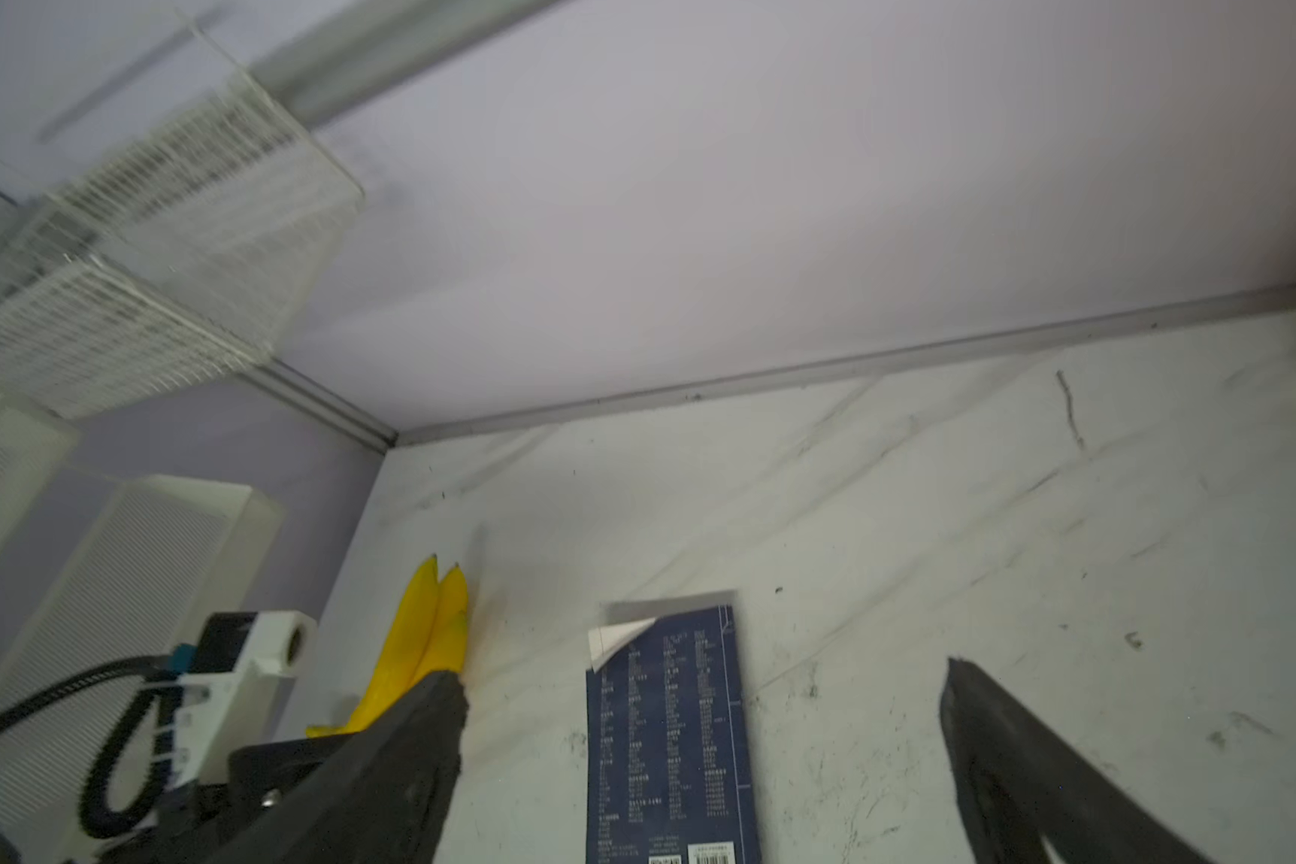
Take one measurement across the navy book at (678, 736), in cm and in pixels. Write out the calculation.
Actual span ≈ 13.0 cm
Endpoints: (588, 736), (746, 736)
Span in pixels = 746 − 588 = 158 px
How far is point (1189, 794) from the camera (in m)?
0.292
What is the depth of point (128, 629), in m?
0.463
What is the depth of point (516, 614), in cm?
52.1
